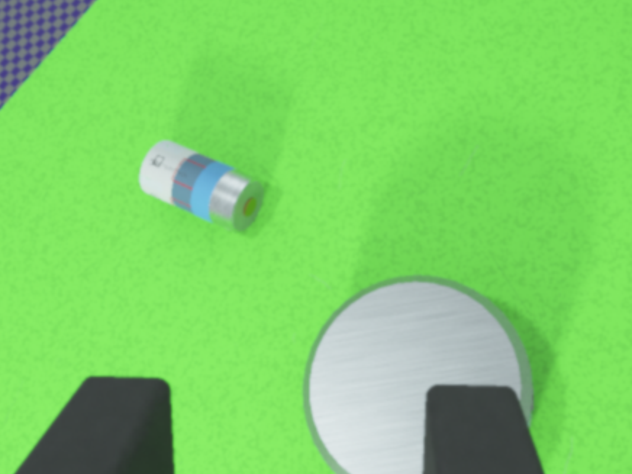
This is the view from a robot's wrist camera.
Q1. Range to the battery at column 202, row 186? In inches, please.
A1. 14.3 inches

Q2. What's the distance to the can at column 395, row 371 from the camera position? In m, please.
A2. 0.307 meters

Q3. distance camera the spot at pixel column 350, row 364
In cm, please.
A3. 31.2 centimeters

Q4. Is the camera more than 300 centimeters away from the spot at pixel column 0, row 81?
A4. no

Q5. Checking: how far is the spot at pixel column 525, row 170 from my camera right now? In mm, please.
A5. 355 millimeters

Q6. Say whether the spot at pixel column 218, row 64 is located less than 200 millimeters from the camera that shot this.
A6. no

